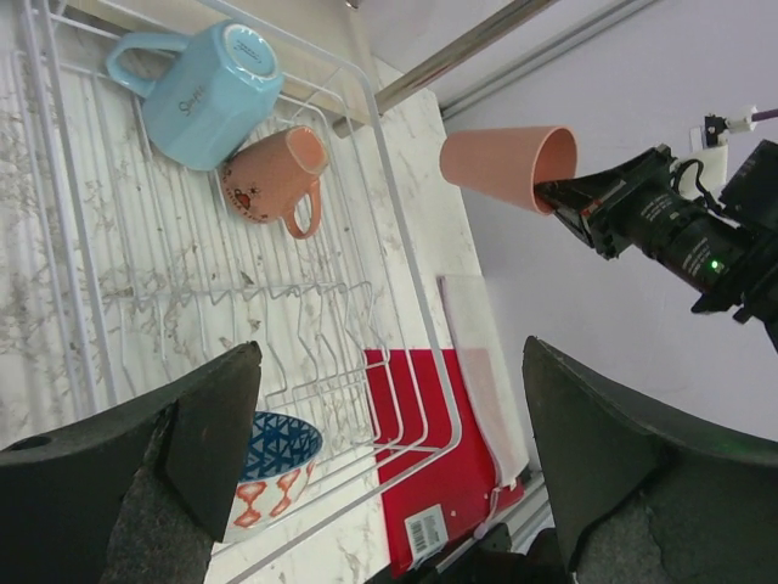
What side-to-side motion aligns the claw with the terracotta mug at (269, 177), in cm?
10.6 cm left
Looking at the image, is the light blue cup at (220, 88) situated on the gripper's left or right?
Left
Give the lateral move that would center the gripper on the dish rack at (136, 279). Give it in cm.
20.4 cm left
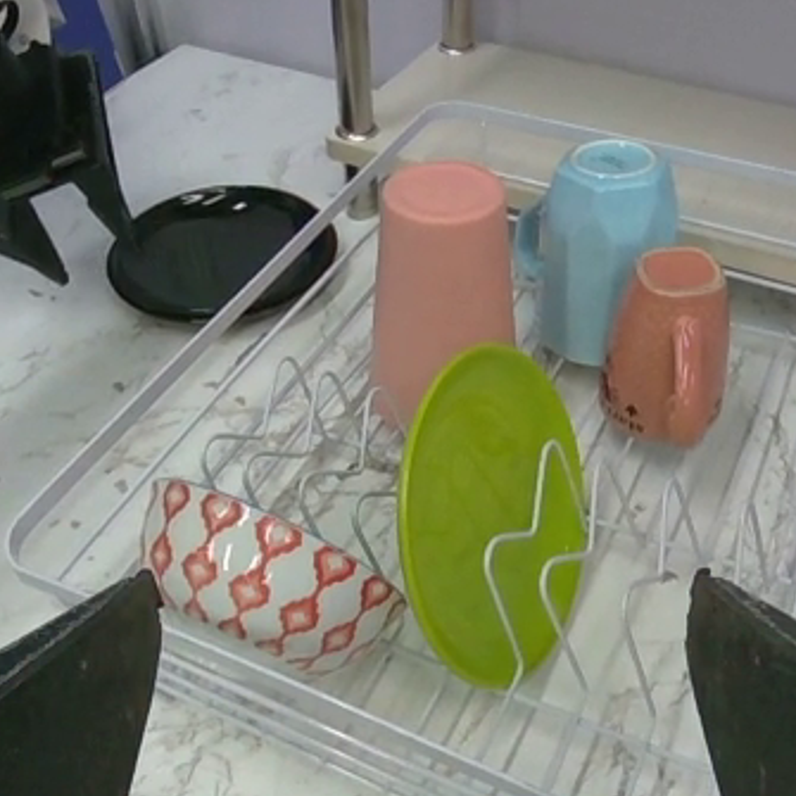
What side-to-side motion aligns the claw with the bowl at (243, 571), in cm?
6.5 cm left
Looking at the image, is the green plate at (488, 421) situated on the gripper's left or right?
Right
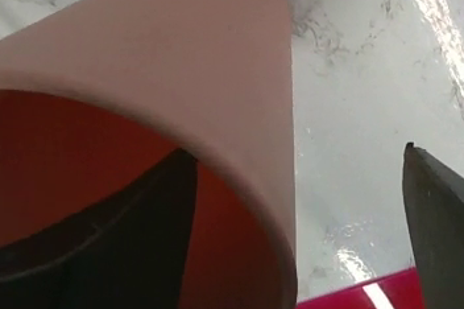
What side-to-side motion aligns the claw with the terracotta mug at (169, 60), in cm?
2.4 cm left
